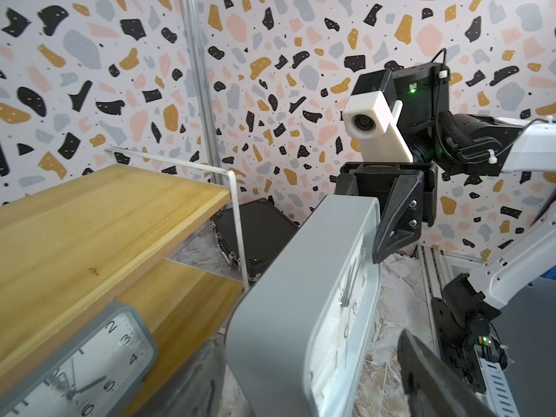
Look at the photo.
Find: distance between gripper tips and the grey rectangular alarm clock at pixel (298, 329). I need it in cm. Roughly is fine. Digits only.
1

